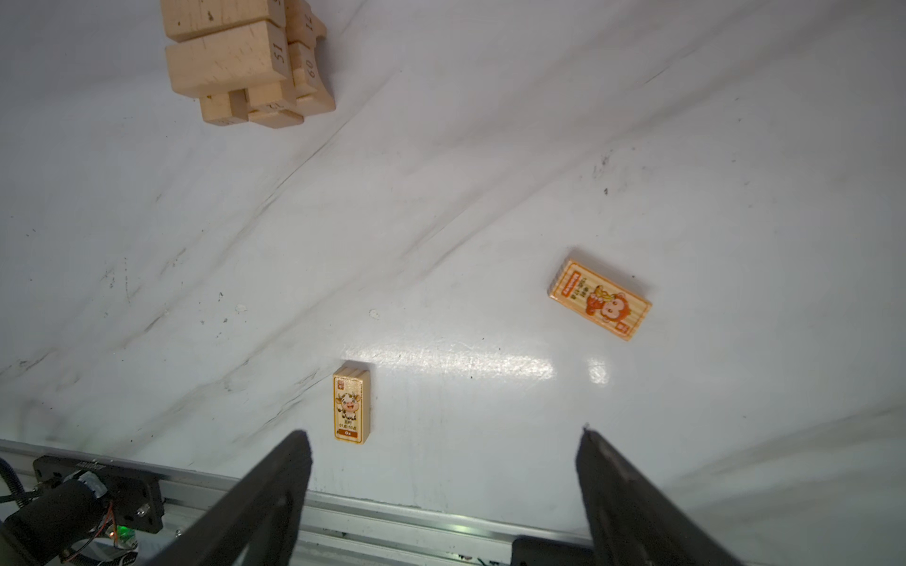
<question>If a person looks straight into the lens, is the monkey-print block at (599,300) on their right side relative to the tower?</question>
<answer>no</answer>
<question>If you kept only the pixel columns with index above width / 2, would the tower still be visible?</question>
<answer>no</answer>
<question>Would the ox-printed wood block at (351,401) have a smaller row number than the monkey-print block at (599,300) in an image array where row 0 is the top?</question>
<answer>no</answer>
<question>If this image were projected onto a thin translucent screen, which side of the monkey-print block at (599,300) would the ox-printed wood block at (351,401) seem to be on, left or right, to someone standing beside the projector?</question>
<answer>left</answer>
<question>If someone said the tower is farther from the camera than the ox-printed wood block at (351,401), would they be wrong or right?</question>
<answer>wrong</answer>
